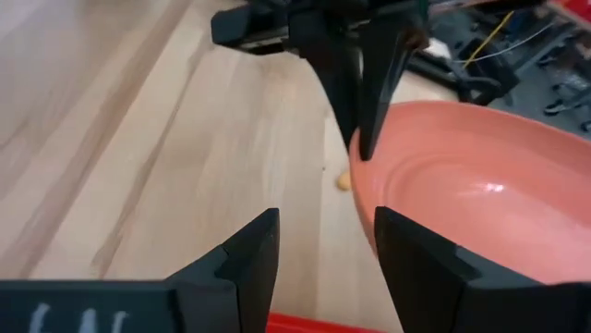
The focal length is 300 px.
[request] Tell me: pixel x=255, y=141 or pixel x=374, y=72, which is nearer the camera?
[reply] pixel x=374, y=72
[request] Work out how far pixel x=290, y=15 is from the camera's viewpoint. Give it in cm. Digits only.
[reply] 16.8
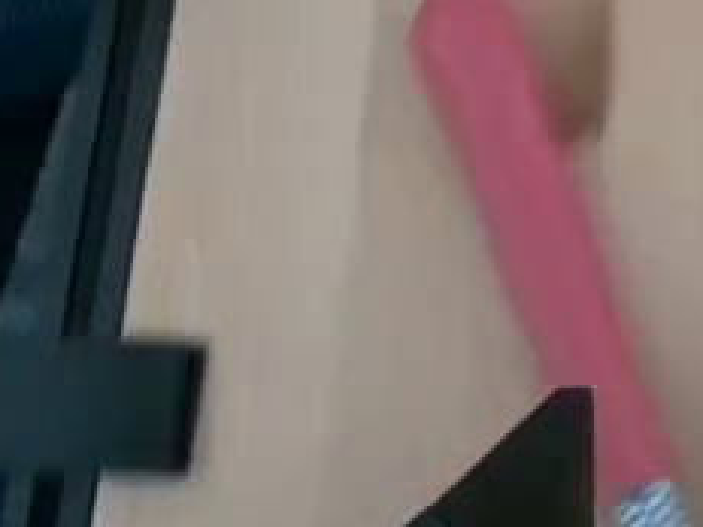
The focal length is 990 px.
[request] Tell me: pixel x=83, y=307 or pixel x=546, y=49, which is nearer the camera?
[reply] pixel x=546, y=49
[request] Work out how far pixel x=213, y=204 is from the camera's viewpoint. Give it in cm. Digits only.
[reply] 20.0
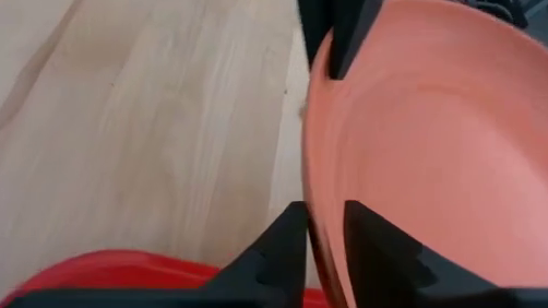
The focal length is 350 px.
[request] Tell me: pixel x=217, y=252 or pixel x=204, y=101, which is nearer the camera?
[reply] pixel x=217, y=252
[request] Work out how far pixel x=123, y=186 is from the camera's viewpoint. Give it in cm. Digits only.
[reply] 24.0
